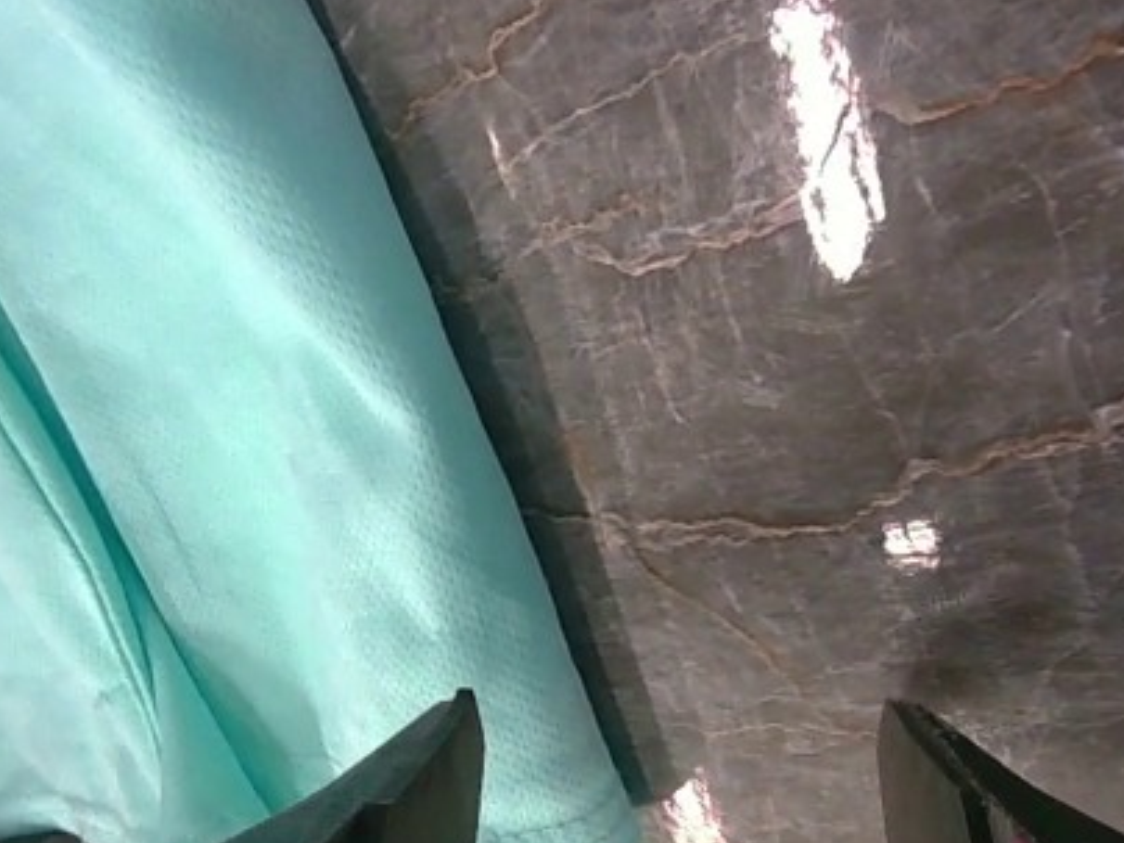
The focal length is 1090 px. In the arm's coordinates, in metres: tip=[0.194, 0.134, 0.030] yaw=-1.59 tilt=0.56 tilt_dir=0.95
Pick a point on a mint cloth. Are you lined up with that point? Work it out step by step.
Mint cloth: at (162, 510)
Where the gripper would land: (740, 645)
Error right in the image ≈ -0.107 m
Error up in the image ≈ 0.004 m
Image right, in the arm's axes = (cos(yaw), sin(yaw)) = (cos(-1.59), sin(-1.59)) = (-0.019, -1.000)
Image up, in the arm's axes = (-sin(yaw), cos(yaw)) = (1.000, -0.019)
Move = error right × image right + error up × image up = -0.107 × (-0.019, -1.000) + 0.004 × (1.000, -0.019) = (0.006, 0.107) m
Goal = tip + move = (0.194, 0.134) + (0.006, 0.107) = (0.200, 0.241) m
Distance to move = √(0.006² + 0.107²) = 0.107 m
Lined up (within 0.02 m)? 0.107 ≥ 0.02, so no
